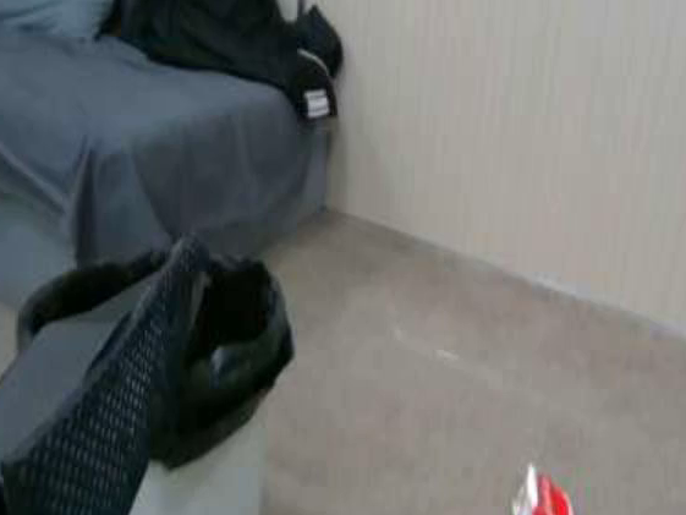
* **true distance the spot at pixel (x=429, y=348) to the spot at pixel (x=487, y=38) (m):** 0.58
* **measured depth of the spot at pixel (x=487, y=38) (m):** 1.37
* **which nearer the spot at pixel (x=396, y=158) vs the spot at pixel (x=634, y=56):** spot at pixel (x=634, y=56)
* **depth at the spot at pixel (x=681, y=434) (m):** 0.98
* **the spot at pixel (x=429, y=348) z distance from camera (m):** 1.15
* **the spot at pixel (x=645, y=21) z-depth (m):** 1.21
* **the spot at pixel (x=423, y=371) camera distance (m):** 1.08
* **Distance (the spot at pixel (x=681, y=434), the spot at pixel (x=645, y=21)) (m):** 0.65
